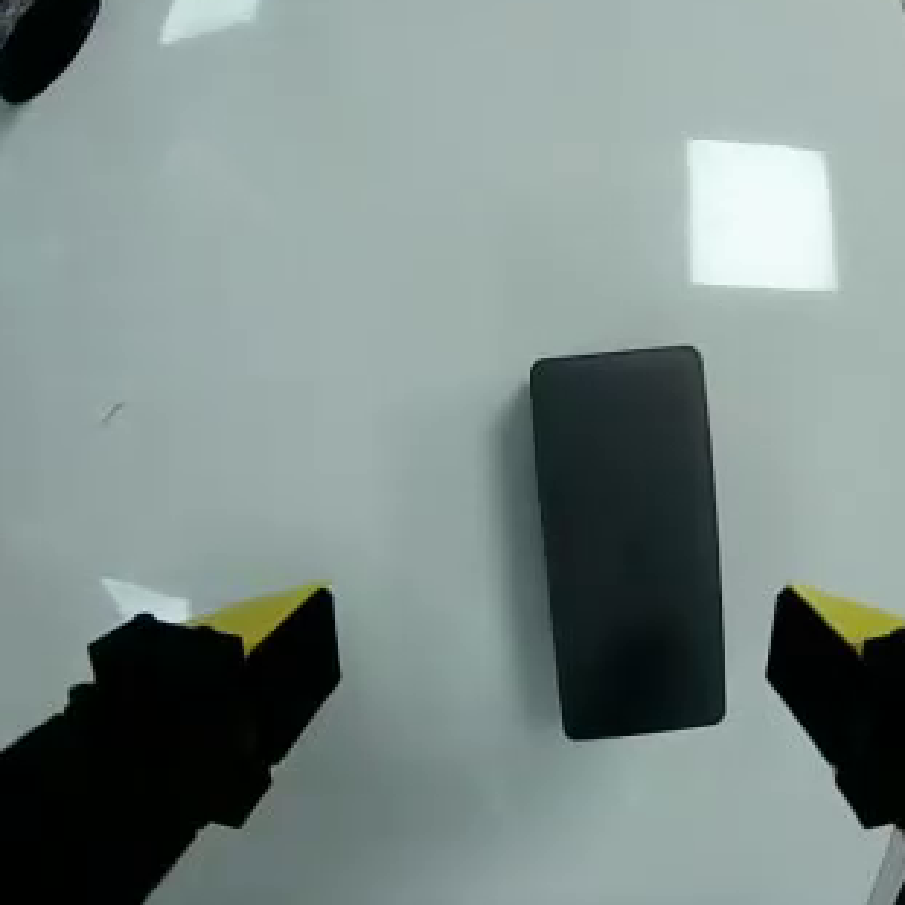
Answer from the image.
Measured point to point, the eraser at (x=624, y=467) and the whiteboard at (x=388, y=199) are 4.9 in apart.
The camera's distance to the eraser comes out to 6.1 in.
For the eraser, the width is 1.8 in.
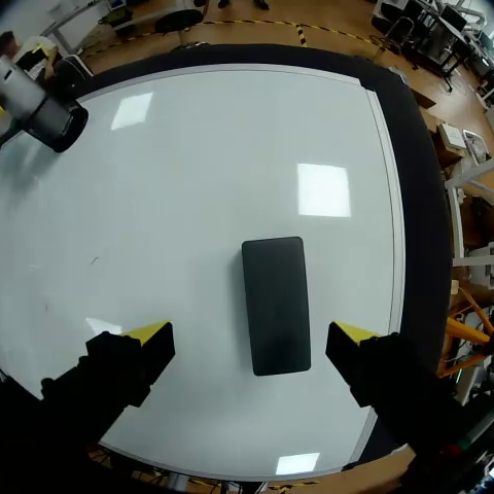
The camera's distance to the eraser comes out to 6.0 in.
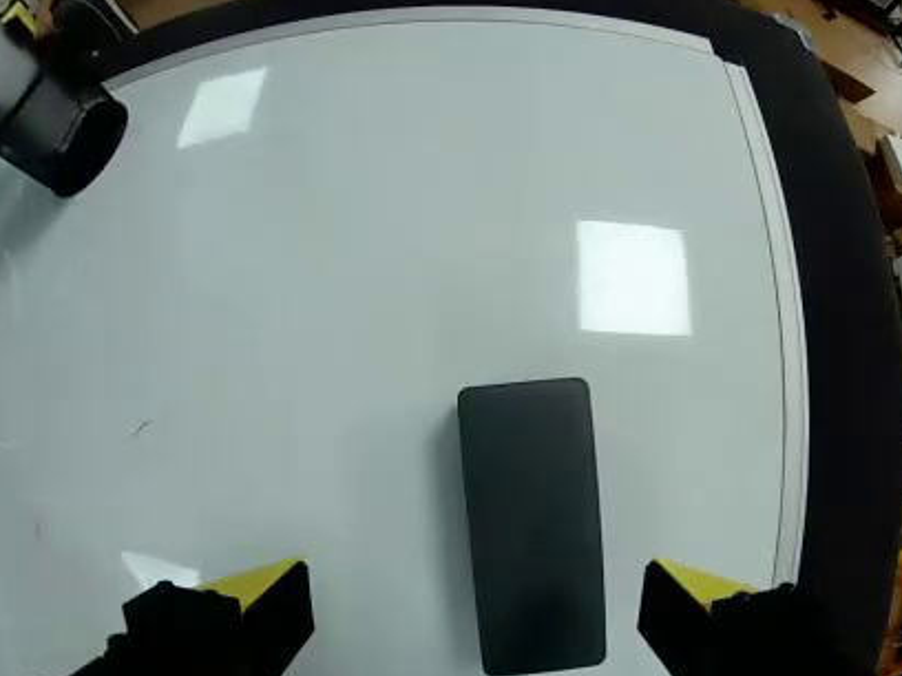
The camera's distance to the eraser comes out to 6.0 in.
